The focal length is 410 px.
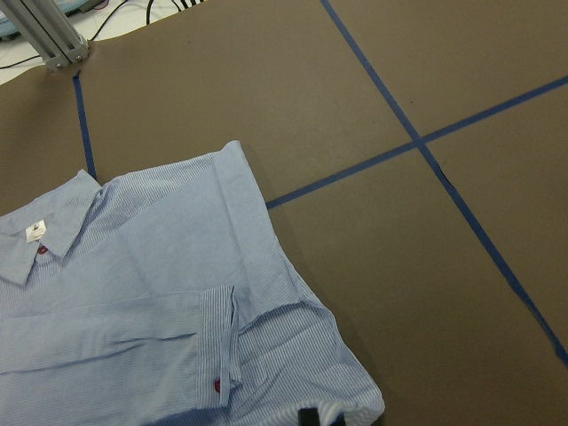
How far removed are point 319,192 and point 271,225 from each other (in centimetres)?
6.9

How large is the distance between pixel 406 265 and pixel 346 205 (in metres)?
0.093

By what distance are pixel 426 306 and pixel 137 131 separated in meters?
0.433

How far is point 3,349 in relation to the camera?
447 mm

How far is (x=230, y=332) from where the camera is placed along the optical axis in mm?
419

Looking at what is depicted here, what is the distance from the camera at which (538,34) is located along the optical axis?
20.83 inches

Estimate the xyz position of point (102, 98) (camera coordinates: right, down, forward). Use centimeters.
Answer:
(-27.2, -16.9, 61.0)

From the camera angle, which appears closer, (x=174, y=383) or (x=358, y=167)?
(x=174, y=383)

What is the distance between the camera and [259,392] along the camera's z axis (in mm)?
389

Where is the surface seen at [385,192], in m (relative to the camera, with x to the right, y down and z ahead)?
(0.114, -0.022, 0.464)

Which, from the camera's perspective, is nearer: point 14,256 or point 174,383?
point 174,383

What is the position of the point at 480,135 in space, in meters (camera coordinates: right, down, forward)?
(0.227, -0.089, 0.476)

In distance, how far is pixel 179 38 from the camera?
25.24 inches

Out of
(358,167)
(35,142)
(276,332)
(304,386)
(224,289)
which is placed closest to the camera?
(304,386)

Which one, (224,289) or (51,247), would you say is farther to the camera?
(51,247)

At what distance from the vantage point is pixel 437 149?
0.477m

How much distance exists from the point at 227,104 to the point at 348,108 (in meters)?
0.165

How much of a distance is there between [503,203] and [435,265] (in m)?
0.103

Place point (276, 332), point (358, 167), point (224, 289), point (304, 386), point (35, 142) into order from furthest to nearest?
point (35, 142)
point (358, 167)
point (224, 289)
point (276, 332)
point (304, 386)

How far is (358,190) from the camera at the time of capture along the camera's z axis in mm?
470

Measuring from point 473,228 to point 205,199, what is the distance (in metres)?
0.302

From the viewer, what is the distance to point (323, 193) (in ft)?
1.564

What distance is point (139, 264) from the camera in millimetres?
469
